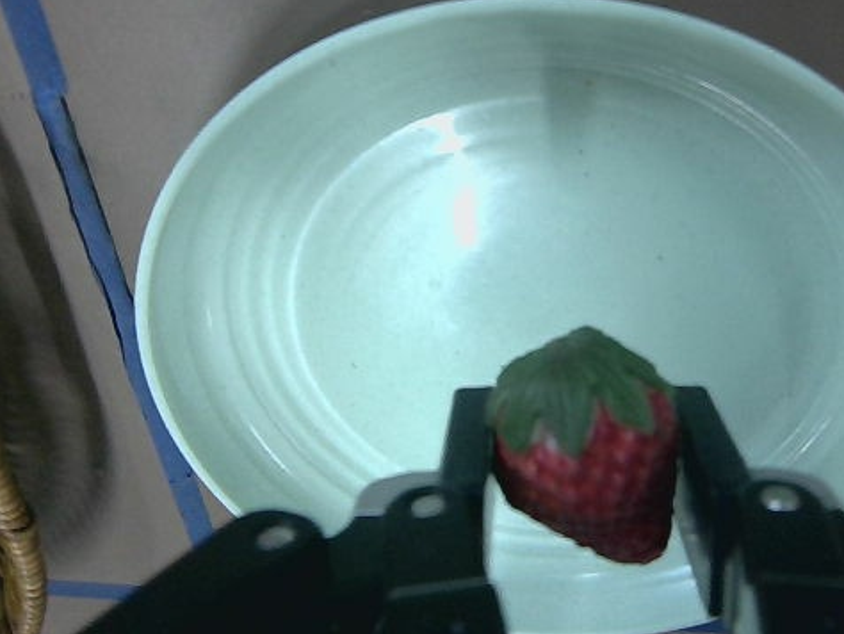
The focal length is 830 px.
Aligning the claw with the strawberry in the tool frame takes 2 millimetres left and 14 millimetres up.
